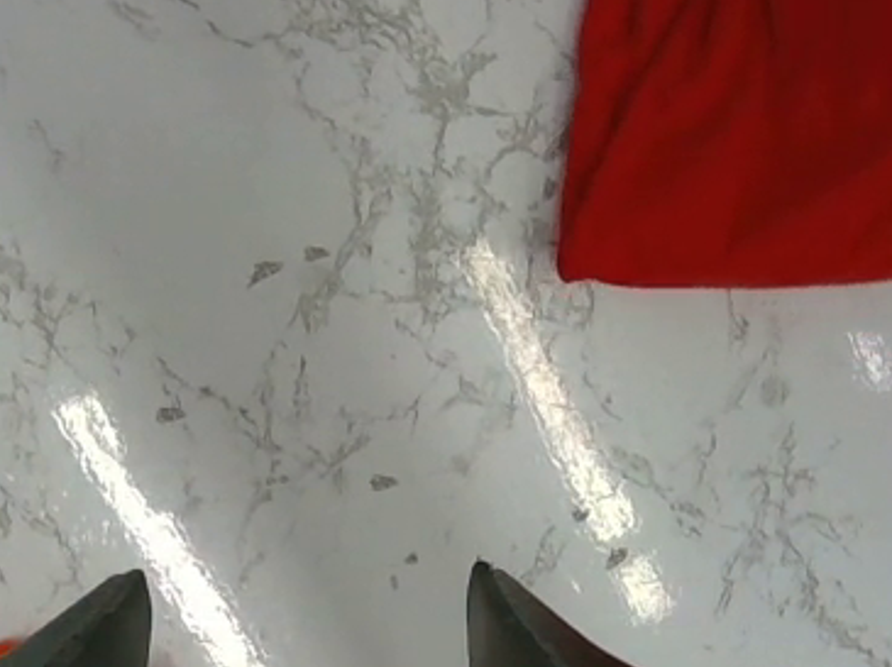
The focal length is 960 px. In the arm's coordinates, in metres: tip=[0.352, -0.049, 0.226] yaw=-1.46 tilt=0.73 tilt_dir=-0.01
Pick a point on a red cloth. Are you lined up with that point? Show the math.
Red cloth: pixel (829, 72)
Spot straight below the gripper: (248, 433)
Error right in the picture ≈ 0.217 m
Error up in the picture ≈ 0.134 m
Picture right, in the arm's axes = (cos(yaw), sin(yaw)) = (cos(-1.46), sin(-1.46)) = (0.111, -0.994)
Picture up, in the arm's axes = (-sin(yaw), cos(yaw)) = (0.994, 0.111)
Move = error right * picture right + error up * picture up = 0.217 * (0.111, -0.994) + 0.134 * (0.994, 0.111) = (0.157, -0.201) m
New position = tip + move = (0.352, -0.049) + (0.157, -0.201) = (0.509, -0.250) m
Length of the move = sqrt(0.157^2 + (-0.201)^2) = 0.255 m
Lined up (within 0.02 m)? 0.255 >= 0.02, so no
